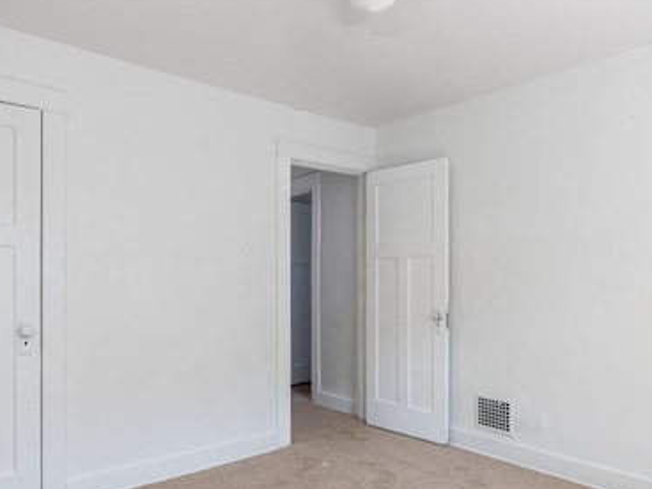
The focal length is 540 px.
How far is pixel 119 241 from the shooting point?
299 cm

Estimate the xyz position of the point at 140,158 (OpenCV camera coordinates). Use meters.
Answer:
(-1.03, -0.47, 3.09)

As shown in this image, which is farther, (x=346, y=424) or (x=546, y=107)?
(x=346, y=424)

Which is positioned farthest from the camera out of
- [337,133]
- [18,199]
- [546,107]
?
[337,133]

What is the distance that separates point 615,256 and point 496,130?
1105mm

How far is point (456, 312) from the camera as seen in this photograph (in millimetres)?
3605

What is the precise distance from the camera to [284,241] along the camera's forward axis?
144 inches

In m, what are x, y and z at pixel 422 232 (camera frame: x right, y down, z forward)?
(0.68, -0.07, 3.75)

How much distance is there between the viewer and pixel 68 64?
289 centimetres

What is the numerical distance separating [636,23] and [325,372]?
11.4ft

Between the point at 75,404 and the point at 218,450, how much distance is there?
91 cm

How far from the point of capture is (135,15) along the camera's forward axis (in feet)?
8.38

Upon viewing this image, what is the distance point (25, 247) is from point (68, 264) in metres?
0.21

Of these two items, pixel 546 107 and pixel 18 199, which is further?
pixel 546 107

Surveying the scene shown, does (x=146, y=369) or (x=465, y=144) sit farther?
(x=465, y=144)

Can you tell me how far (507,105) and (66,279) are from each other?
2.74 meters

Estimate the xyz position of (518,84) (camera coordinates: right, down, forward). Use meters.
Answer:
(1.19, -0.98, 3.31)

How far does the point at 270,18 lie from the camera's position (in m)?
2.54

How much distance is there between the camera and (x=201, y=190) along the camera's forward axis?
10.9 ft

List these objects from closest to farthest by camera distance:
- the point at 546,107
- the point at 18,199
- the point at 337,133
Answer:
1. the point at 18,199
2. the point at 546,107
3. the point at 337,133

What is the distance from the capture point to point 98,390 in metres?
2.87

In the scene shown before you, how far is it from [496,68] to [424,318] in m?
1.66

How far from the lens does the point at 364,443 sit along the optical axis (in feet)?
11.8
